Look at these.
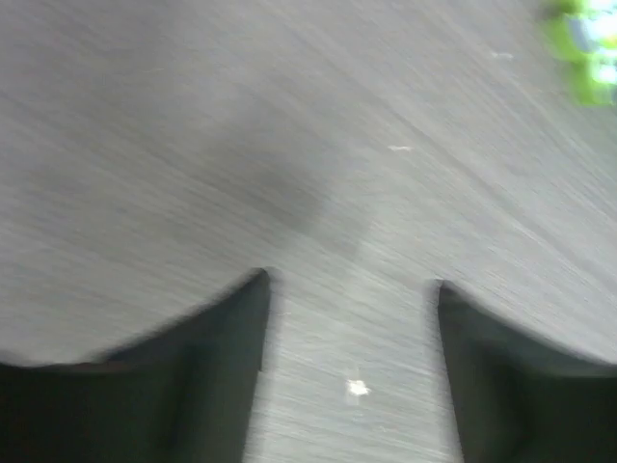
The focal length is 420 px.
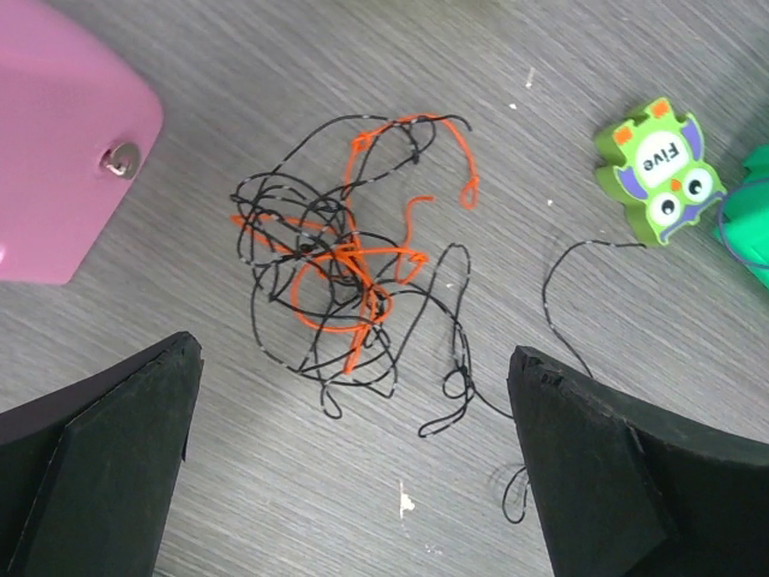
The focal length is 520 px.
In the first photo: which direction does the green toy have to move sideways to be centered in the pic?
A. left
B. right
A
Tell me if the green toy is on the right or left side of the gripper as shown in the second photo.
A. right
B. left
A
